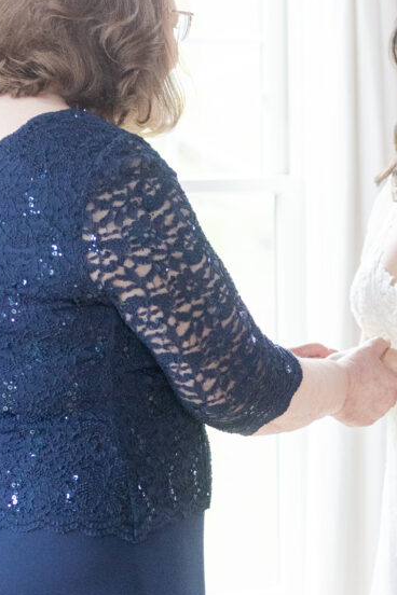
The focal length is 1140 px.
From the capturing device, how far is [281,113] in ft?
10.1

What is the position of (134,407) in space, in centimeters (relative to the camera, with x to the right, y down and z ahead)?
(-8, 15, 150)

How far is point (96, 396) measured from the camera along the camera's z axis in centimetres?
146

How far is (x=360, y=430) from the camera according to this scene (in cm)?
292

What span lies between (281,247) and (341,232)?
299 millimetres

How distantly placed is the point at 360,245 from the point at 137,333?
154 cm

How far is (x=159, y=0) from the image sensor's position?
5.05 ft

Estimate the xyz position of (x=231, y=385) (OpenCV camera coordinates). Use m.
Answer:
(0.04, 0.12, 1.50)

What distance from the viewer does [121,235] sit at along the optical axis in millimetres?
1378

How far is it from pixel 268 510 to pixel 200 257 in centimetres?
194

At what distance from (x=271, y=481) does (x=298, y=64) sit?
1159mm

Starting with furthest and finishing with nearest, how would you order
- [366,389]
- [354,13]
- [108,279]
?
[354,13] → [366,389] → [108,279]

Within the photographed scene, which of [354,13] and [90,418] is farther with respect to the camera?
[354,13]

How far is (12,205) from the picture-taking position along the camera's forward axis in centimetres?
141

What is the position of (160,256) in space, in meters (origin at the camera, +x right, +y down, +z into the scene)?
(-0.05, -0.05, 1.39)

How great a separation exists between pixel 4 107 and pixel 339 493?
170 cm

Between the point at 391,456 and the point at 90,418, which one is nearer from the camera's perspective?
the point at 90,418

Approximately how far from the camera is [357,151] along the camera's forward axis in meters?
2.88

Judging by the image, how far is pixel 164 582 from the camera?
155cm

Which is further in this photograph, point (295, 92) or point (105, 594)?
point (295, 92)

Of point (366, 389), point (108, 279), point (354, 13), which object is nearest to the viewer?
point (108, 279)

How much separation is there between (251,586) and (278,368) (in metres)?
1.80

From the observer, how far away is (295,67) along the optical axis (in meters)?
3.05
